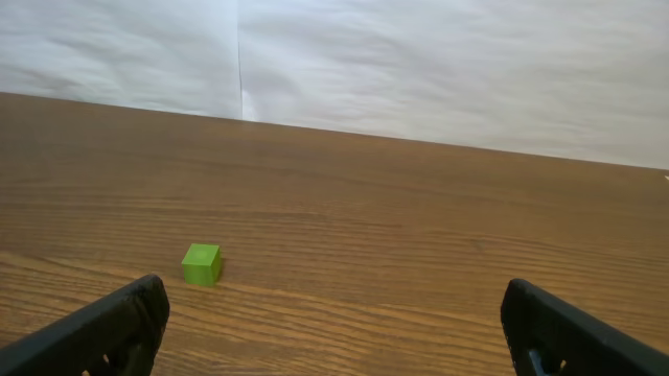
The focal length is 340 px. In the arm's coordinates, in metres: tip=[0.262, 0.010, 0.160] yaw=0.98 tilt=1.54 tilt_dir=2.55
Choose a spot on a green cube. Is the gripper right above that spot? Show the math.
Green cube: at (201, 262)
Spot straight below the gripper: below the image
Gap right in the image ≈ -0.111 m
Gap up in the image ≈ 0.159 m
Image right, in the arm's axes = (cos(yaw), sin(yaw)) = (cos(0.98), sin(0.98)) = (0.557, 0.830)
Image up, in the arm's axes = (-sin(yaw), cos(yaw)) = (-0.830, 0.557)
Move = gap right × image right + gap up × image up = -0.111 × (0.557, 0.830) + 0.159 × (-0.830, 0.557) = (-0.194, -0.004) m
Target = tip + move = (0.262, 0.010) + (-0.194, -0.004) = (0.068, 0.006) m
Length of the move = √((-0.194)² + (-0.004)²) = 0.194 m
Lined up (within 0.02 m)? 0.194 ≥ 0.02, so no
